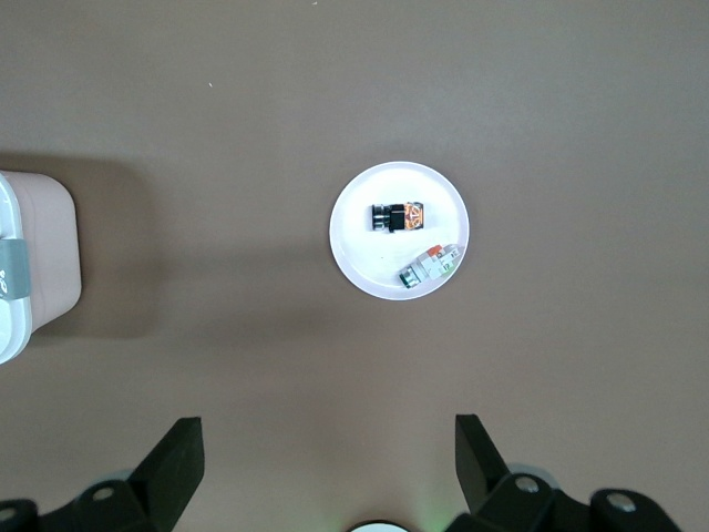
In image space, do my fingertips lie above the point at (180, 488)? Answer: Yes.
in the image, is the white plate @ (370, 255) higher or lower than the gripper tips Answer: Higher.
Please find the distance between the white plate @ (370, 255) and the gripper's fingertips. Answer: 43.6 centimetres.
